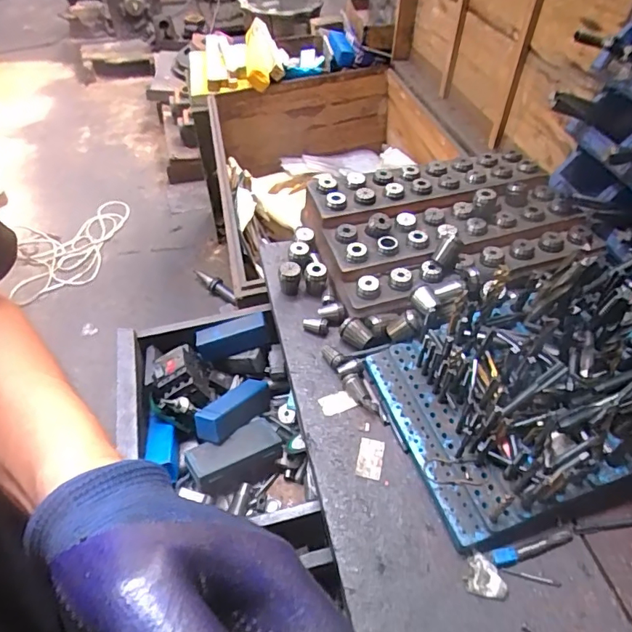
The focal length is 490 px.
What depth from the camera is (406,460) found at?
20.68 inches

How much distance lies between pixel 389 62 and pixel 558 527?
1364 millimetres

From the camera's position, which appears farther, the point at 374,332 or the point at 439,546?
the point at 374,332

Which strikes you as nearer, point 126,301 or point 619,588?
point 619,588

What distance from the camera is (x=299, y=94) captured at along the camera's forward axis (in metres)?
1.440

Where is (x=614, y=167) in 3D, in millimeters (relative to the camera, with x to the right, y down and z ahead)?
(390, -194, 635)

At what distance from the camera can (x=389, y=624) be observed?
43.0 centimetres

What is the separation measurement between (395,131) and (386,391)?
3.515 ft

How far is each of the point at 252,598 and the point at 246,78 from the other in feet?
4.791

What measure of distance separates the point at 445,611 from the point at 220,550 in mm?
352

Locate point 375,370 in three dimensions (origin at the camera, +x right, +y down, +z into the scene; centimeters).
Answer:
(7.1, 6.4, 57.9)

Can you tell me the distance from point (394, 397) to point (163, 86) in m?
2.161

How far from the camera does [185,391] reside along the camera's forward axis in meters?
0.644

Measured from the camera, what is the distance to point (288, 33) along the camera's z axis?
1856 millimetres

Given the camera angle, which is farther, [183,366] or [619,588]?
[183,366]

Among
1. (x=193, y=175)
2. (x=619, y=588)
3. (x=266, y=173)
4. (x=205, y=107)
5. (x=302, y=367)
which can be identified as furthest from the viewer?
(x=193, y=175)

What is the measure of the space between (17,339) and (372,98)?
4.643 ft

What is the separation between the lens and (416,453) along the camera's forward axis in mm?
515

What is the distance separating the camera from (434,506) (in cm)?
49.6

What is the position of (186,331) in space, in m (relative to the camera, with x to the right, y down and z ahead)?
(-0.192, 0.023, 0.721)

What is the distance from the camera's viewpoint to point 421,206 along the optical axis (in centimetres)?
70.7

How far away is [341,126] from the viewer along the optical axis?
1543mm

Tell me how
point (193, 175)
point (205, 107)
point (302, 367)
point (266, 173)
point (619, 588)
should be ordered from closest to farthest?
point (619, 588)
point (302, 367)
point (205, 107)
point (266, 173)
point (193, 175)
